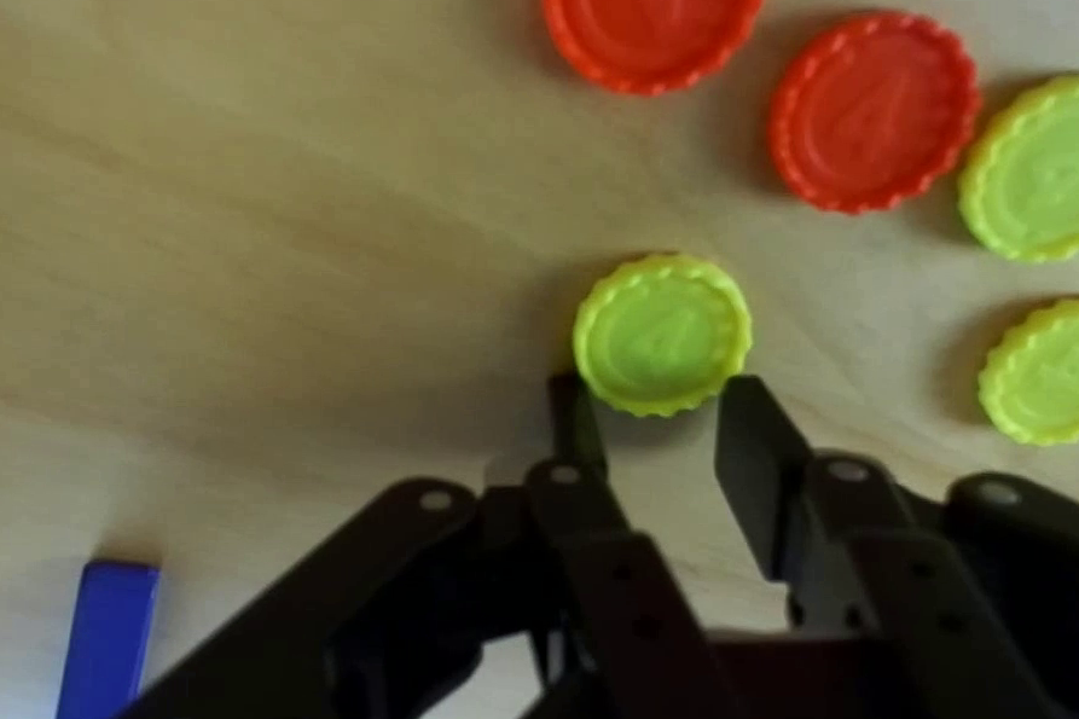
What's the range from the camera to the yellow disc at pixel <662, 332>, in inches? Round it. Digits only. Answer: 6
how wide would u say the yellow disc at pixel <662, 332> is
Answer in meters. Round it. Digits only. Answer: 0.03
